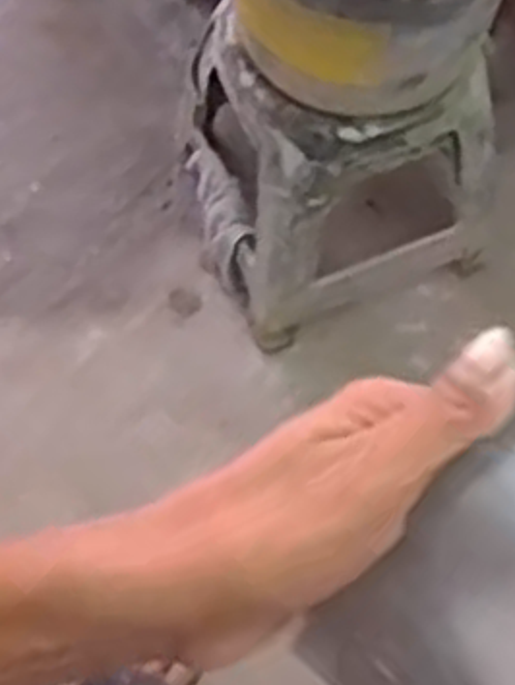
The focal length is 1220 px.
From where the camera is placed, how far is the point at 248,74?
122.6cm

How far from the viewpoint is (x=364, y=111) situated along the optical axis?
1.182 m

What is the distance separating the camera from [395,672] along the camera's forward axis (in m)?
0.393

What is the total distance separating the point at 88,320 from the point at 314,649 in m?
1.299

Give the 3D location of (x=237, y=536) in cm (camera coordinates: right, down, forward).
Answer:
(-0.6, 5.6, 36.2)

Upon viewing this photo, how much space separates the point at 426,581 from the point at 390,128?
2.852 feet

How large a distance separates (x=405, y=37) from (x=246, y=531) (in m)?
0.768

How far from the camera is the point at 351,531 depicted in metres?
0.368

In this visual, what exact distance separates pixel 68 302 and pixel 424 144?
2.003ft

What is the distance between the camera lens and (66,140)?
1705 mm

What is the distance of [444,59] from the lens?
1.122m

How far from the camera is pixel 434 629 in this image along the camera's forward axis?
0.392 m

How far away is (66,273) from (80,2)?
0.408 metres

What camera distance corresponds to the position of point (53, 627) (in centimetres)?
37.7

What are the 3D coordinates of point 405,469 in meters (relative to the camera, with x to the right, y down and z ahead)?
(0.044, 0.037, 0.368)

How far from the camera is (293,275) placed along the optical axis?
143.0 cm

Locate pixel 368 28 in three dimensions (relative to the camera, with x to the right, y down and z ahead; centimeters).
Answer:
(9.6, -27.1, 103.5)

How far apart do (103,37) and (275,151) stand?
1.938ft
